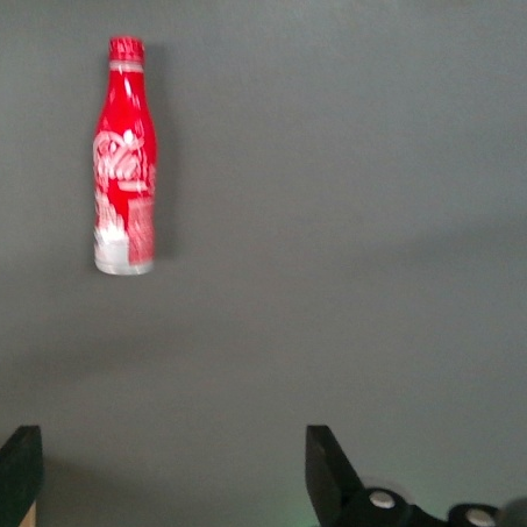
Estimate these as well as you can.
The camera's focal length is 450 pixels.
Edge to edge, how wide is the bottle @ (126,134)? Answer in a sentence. That'd be about 5.0 centimeters.
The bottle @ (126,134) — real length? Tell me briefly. Maybe 18.4 centimeters.
